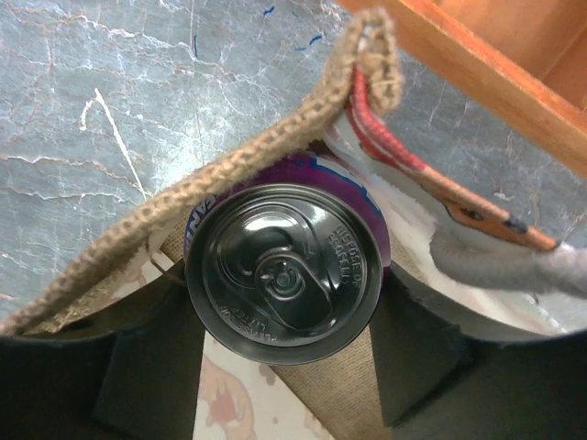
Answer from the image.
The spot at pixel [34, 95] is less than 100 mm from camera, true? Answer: Nope.
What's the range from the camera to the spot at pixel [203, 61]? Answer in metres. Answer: Close to 0.190 m.
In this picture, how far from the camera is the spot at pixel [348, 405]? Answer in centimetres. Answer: It's about 24.1 cm away.
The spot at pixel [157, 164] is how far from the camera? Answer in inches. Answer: Its depth is about 8.1 in.
